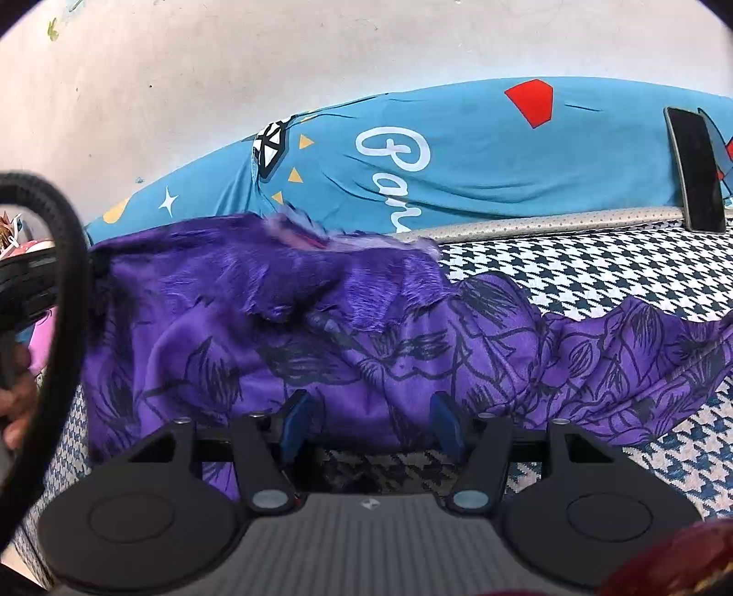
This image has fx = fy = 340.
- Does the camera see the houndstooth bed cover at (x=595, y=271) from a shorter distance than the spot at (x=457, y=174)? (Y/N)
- Y
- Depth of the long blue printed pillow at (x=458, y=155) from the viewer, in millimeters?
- It's roughly 346 mm from the lens.
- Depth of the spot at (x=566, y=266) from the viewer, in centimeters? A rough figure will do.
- The camera is 29 cm from the spot at (x=566, y=266).
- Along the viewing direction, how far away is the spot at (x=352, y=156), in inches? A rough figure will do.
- Roughly 15 in from the viewpoint.
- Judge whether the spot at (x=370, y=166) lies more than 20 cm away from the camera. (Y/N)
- Y
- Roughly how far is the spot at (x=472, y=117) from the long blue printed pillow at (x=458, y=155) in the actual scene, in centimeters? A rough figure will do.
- That's roughly 5 cm.
